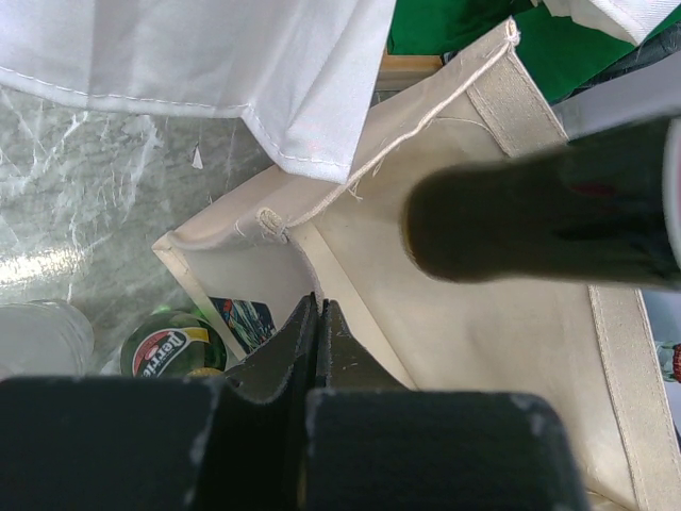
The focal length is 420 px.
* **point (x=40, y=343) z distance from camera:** 7 in.
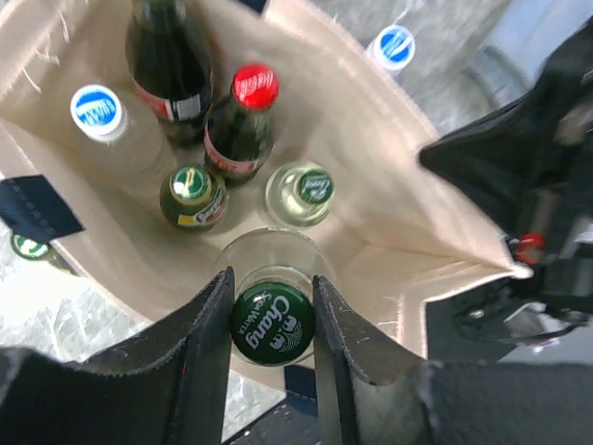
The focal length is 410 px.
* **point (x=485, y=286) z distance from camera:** 21 in.
